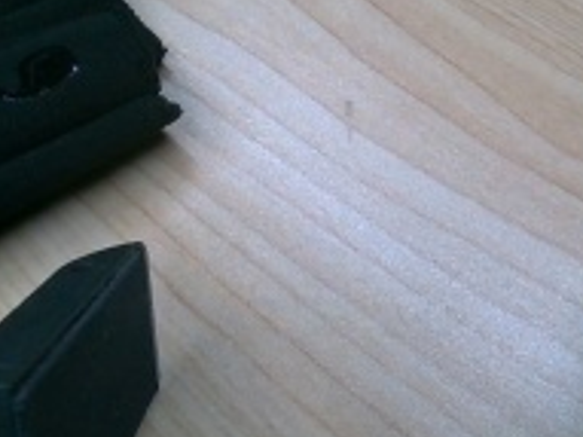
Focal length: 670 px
Q: Along the viewing direction, how far away is the spot at (496, 215)?
A. 75 mm B. 115 mm
A: B. 115 mm
Q: Estimate how far from the lens the spot at (538, 221) is.
A. 114 mm B. 60 mm C. 219 mm
A: A. 114 mm
Q: Tell me the distance between the camera and the spot at (7, 310).
A. 53 mm B. 113 mm
A: B. 113 mm
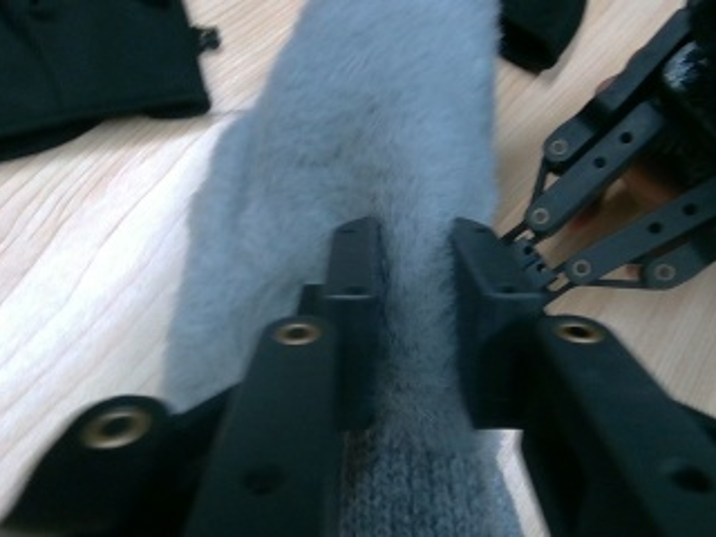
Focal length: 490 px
Q: Along the viewing direction, how far away is the spot at (43, 383)?
A. 501 mm B. 156 mm C. 279 mm
A: B. 156 mm
Q: Estimate how far from the lens the spot at (444, 126) is.
A. 124 mm B. 268 mm
A: A. 124 mm
Q: Tell me the distance between the camera and the spot at (524, 298).
A. 78 mm B. 157 mm
A: A. 78 mm
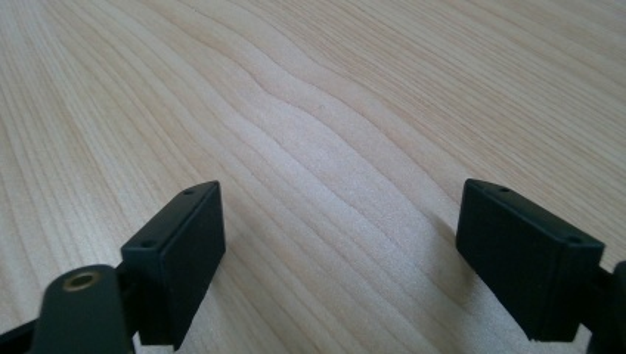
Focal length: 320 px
Q: Along the viewing direction, how far away is the spot at (154, 236)?
A. 20 mm B. 35 mm C. 61 mm
A: C. 61 mm
Q: Estimate how far from the lens the spot at (67, 31) is.
A. 155 mm B. 79 mm
A: A. 155 mm
Q: Tell me the distance between the camera and the spot at (304, 103).
A. 74 mm B. 41 mm C. 132 mm
A: C. 132 mm
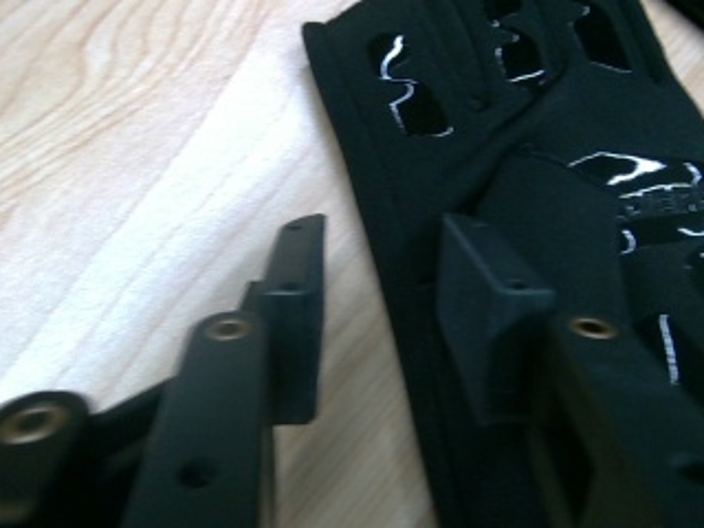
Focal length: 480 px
Q: Along the viewing direction, how far away is the spot at (474, 482)?
A. 133 mm B. 89 mm
A: B. 89 mm
Q: Estimate how far from the lens the spot at (672, 243) is.
A. 49 mm B. 106 mm C. 23 mm
A: B. 106 mm
Q: Tell me the distance between the camera and the spot at (300, 258).
A. 84 mm B. 57 mm
A: A. 84 mm
